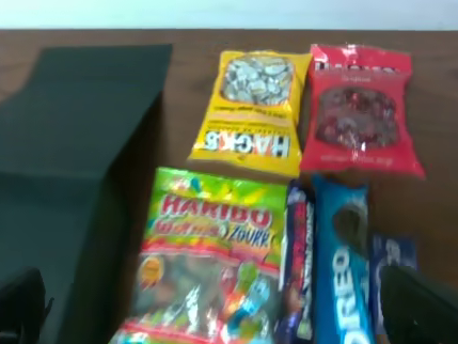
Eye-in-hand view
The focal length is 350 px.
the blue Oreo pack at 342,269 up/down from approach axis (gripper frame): down by 116 mm
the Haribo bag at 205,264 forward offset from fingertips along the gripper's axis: 172 mm
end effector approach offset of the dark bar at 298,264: 160 mm
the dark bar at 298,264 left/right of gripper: right
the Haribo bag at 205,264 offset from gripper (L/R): left by 3 mm
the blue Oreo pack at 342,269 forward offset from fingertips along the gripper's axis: 143 mm
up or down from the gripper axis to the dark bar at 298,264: down
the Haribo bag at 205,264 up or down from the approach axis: down
